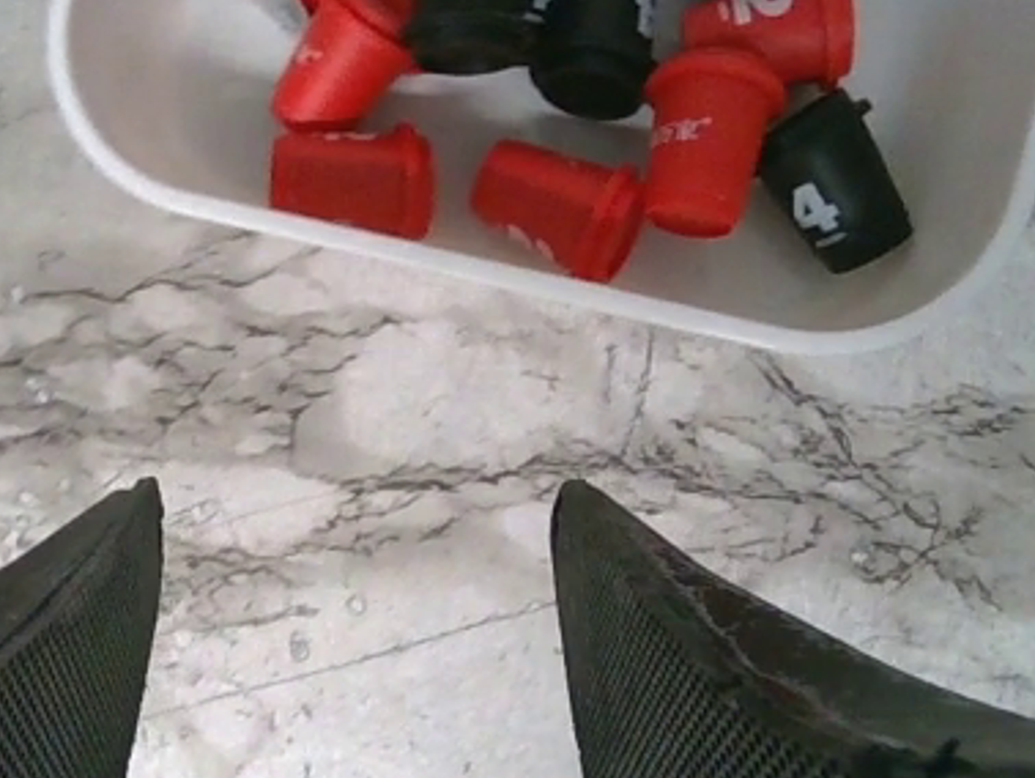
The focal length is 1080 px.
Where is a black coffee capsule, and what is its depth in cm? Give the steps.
Position in the image: (825, 173)
Edge pixels: (796, 113), (886, 254)
Span in the image = sqrt((886 - 796)^2 + (254 - 113)^2) = 167 px
Real span: about 4.6 cm
Depth = focal length * real span / span in the image = 1080 * 4.6 / 167 = 29.7 cm
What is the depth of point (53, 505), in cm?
33.6
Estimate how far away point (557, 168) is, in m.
0.292
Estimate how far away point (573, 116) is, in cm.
31.9
